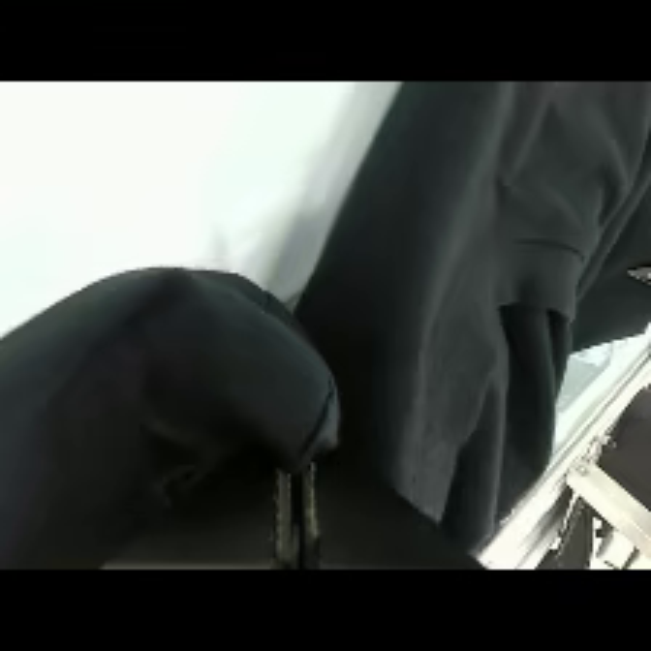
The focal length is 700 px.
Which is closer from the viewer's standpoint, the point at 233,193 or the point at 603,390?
the point at 233,193

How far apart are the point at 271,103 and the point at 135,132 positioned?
0.128 ft

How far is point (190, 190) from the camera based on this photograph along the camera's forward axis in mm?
165

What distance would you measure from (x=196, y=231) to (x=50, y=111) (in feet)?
0.155

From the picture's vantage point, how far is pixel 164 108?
0.500 feet

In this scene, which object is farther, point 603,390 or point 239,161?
point 603,390

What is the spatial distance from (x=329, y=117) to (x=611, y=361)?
1.501 feet

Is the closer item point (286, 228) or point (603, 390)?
point (286, 228)

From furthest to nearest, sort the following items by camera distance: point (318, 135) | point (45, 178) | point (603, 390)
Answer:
point (603, 390)
point (318, 135)
point (45, 178)

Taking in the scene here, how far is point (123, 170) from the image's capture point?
0.498 ft

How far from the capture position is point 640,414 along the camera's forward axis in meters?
0.658

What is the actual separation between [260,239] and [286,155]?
23mm

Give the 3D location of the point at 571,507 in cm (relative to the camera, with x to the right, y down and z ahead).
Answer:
(25.0, 16.0, 65.3)

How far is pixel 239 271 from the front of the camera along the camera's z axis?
0.622 feet

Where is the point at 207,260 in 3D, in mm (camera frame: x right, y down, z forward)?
(-24, -20, 178)

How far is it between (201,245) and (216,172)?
0.018 meters

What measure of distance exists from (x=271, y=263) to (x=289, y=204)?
17 millimetres

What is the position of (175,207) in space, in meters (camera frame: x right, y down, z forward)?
(-0.030, -0.030, 0.164)

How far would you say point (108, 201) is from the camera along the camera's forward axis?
0.496 feet

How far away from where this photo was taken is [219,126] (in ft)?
0.539

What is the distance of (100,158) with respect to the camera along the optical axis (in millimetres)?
147

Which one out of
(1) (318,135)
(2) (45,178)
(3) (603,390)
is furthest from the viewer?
(3) (603,390)

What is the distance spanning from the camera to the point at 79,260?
15.0 cm
